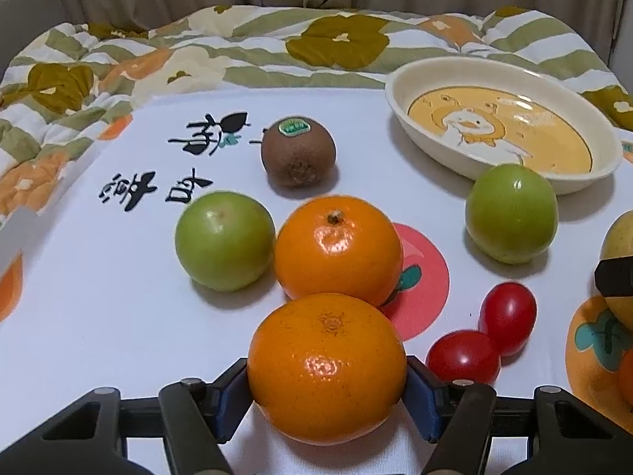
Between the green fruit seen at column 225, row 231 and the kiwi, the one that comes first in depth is the green fruit.
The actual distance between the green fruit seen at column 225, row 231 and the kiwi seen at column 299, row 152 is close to 8.5 cm.
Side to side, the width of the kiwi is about 4.8 cm.
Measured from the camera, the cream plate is 31.4 cm away.
